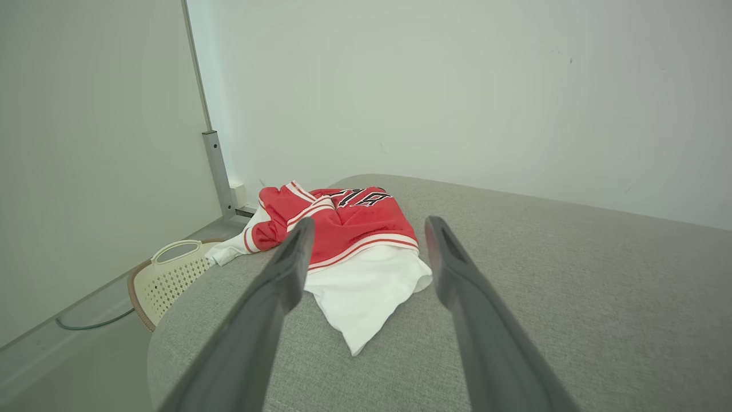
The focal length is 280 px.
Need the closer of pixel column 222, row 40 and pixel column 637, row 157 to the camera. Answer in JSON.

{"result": "pixel column 637, row 157"}

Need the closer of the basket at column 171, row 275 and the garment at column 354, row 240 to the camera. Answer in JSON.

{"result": "garment"}

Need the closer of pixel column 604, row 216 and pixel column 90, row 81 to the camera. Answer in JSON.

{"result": "pixel column 604, row 216"}

